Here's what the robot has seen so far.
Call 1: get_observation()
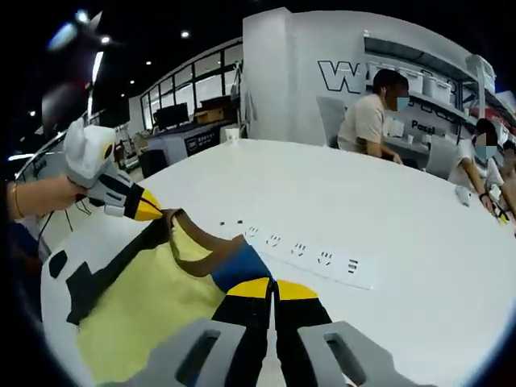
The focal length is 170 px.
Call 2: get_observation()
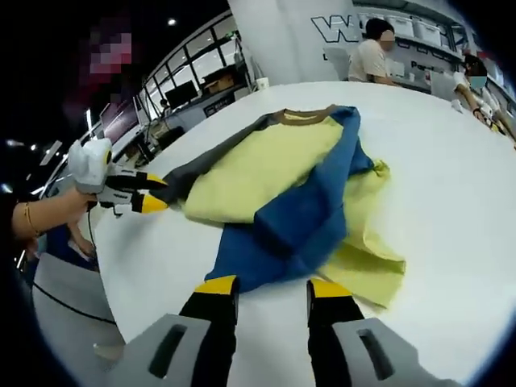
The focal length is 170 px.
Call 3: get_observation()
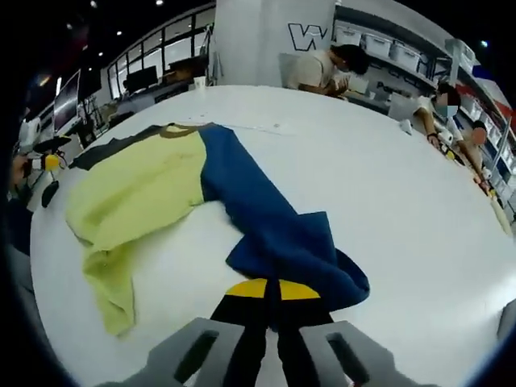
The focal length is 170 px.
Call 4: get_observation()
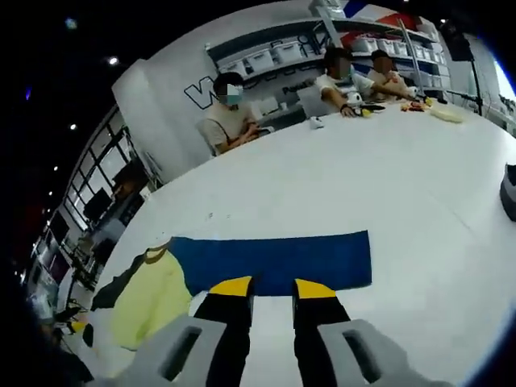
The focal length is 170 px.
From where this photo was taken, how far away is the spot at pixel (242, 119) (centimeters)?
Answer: 112.4
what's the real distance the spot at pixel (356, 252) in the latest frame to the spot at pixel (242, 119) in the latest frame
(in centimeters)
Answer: 117.2
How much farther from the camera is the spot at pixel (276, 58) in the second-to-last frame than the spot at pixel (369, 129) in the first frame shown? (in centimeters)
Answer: 100.5
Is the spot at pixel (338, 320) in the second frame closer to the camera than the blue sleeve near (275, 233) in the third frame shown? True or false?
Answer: true
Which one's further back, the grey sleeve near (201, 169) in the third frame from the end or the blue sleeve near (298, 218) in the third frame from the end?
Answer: grey sleeve
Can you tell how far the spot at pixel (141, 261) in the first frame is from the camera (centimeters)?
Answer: 20.4
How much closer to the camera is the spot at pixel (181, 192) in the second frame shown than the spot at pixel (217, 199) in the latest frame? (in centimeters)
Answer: 24.9
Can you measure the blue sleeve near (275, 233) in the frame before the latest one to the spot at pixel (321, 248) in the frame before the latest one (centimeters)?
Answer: 3.9
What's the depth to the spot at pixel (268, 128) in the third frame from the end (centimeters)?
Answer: 36.4
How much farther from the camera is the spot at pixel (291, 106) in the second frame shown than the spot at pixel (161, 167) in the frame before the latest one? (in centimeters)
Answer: 25.1
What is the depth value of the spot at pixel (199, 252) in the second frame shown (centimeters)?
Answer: 18.1
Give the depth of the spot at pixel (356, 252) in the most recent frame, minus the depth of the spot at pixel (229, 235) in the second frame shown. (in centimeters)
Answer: 3.2
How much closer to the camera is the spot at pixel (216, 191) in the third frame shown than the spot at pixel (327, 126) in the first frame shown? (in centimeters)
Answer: 83.8
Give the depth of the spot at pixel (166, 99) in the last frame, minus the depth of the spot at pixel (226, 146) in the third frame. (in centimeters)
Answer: 169.5
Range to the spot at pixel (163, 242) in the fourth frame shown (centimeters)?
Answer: 44.1
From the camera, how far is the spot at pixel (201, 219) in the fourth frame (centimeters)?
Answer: 45.8
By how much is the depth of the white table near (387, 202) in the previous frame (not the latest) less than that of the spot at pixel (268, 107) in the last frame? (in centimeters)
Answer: 172.0
